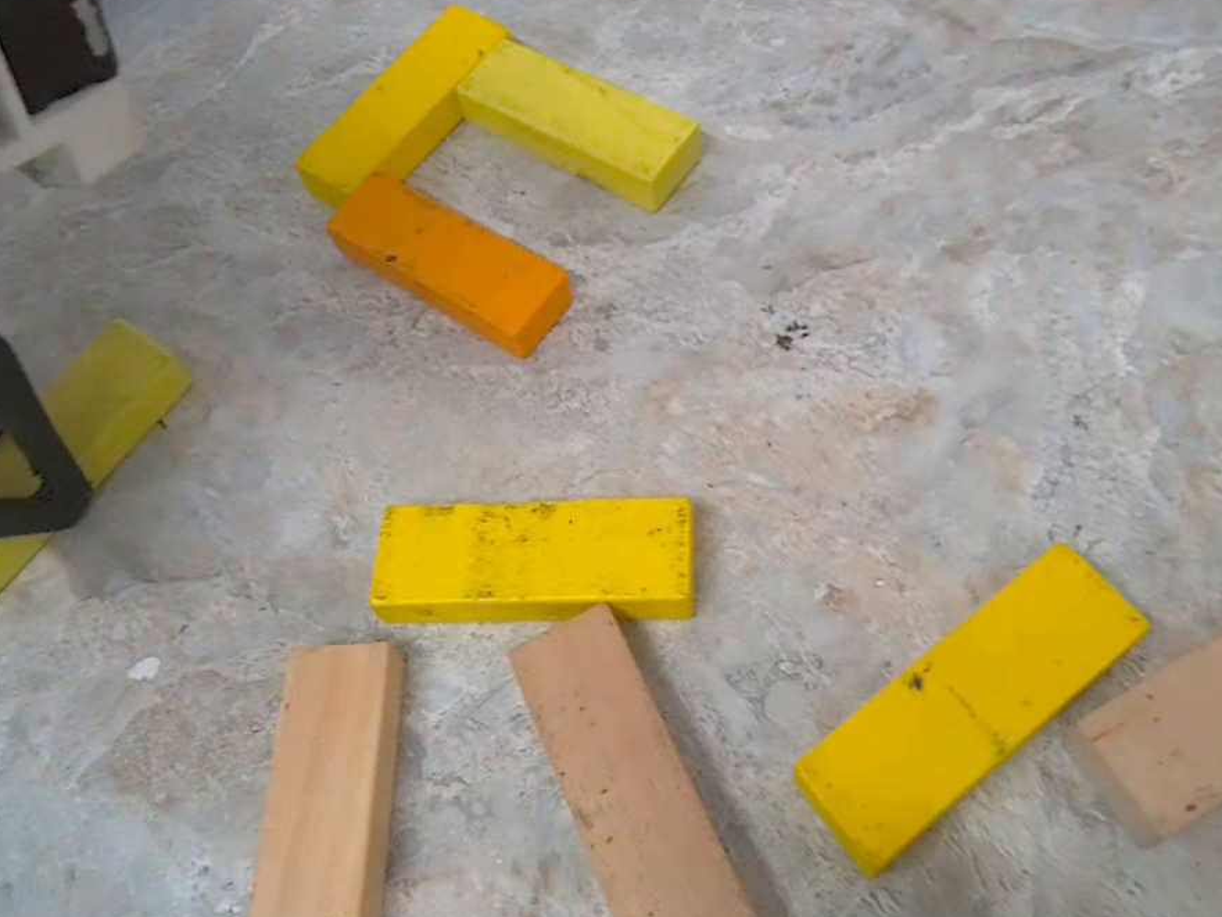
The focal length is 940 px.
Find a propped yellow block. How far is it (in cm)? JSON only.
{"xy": [545, 561], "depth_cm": 26.2}
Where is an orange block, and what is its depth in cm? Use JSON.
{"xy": [480, 278], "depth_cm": 30.9}
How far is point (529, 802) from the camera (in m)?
0.247
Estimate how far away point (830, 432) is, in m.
0.285
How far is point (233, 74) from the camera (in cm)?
39.5
